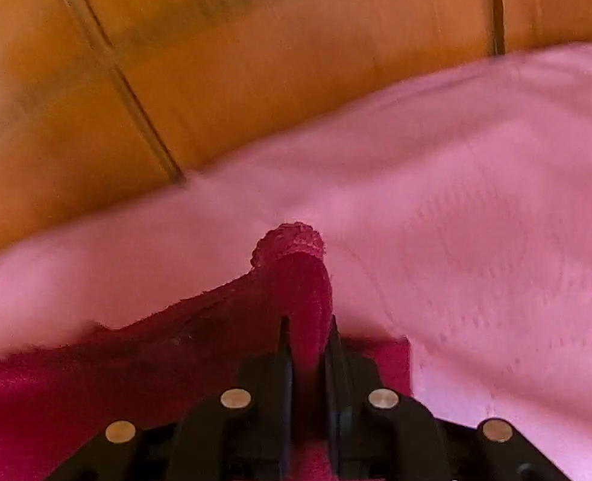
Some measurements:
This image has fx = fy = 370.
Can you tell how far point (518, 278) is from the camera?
7.3 in
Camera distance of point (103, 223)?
13.9 in
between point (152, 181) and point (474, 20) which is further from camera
point (152, 181)
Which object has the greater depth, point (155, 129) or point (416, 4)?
point (155, 129)
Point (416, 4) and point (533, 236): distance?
10.2 in
